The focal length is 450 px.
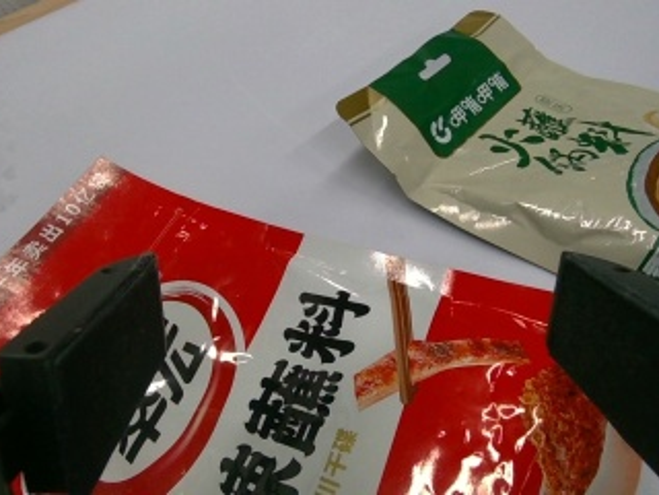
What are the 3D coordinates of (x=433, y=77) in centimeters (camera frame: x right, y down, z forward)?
(4.9, -8.0, 21.3)

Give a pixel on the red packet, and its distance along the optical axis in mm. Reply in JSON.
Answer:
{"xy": [303, 361], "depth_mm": 147}

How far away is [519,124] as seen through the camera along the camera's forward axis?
8.27 inches

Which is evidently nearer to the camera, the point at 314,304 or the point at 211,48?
the point at 314,304

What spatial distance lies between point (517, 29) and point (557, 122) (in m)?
0.087

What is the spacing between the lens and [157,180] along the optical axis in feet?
0.703

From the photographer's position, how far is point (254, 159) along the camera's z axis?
0.712ft

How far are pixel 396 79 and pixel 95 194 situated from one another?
14.3cm

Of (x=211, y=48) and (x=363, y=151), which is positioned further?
(x=211, y=48)

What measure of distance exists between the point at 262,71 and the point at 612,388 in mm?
240

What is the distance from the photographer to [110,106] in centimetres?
25.4

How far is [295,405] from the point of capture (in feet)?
0.451

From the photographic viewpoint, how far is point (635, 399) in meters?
0.074

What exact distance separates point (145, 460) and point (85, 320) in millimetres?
89

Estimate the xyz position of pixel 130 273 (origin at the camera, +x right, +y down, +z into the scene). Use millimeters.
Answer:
(-38, 5, 83)

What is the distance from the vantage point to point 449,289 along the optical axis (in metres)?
0.156

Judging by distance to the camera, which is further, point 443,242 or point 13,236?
point 13,236

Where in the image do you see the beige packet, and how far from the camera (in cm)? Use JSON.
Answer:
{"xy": [550, 155], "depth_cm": 19.4}

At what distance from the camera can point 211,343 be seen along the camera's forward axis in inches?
6.14
